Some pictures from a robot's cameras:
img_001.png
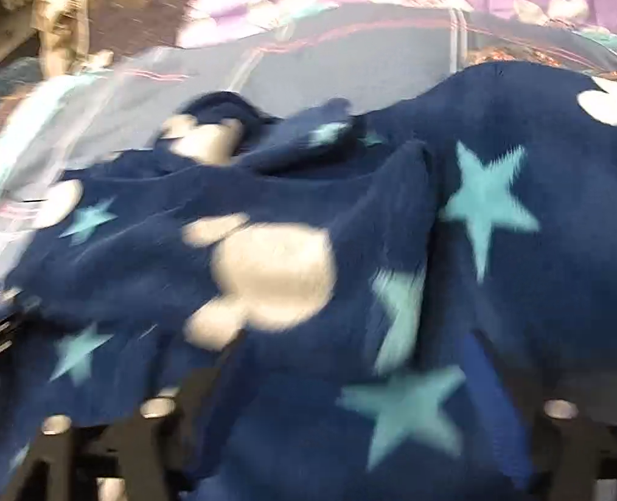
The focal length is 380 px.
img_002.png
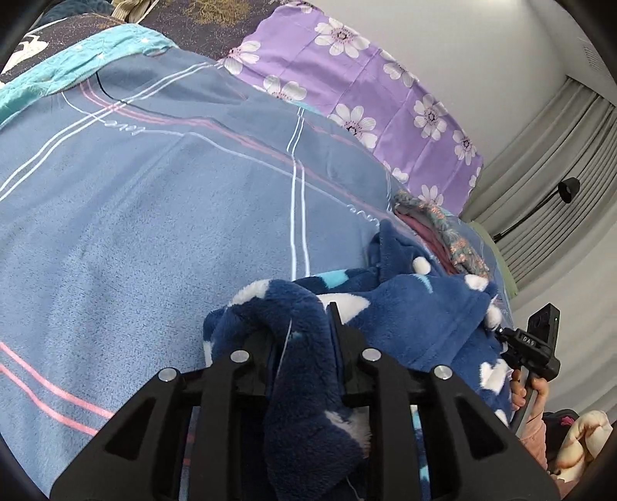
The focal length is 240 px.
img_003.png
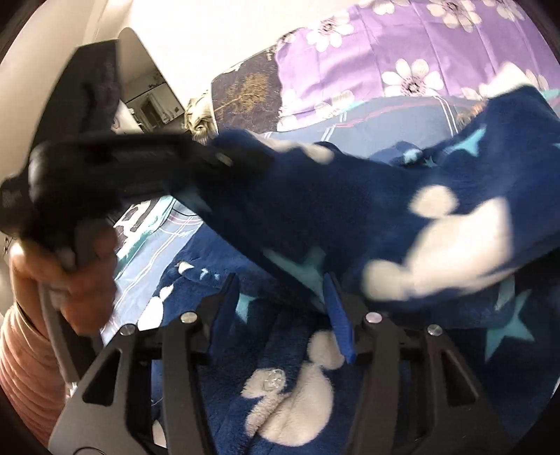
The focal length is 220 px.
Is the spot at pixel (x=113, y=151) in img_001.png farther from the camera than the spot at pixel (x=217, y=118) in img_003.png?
no

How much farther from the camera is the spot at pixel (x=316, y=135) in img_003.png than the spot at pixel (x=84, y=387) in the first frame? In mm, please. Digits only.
357

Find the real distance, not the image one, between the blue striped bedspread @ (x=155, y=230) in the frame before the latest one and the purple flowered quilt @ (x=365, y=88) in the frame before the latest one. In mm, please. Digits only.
1041

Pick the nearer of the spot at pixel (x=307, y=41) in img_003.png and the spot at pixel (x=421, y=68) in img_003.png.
spot at pixel (x=421, y=68) in img_003.png

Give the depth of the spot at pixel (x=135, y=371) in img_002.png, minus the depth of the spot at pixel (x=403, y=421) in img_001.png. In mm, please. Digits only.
-46

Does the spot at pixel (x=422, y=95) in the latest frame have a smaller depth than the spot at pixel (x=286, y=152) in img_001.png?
no

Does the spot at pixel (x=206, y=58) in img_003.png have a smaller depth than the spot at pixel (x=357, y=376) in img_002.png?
no

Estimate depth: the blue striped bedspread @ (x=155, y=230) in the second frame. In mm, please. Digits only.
152

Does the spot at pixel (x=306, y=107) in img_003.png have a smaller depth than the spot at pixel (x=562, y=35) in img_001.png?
no

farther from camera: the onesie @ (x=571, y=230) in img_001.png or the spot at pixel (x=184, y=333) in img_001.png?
spot at pixel (x=184, y=333) in img_001.png

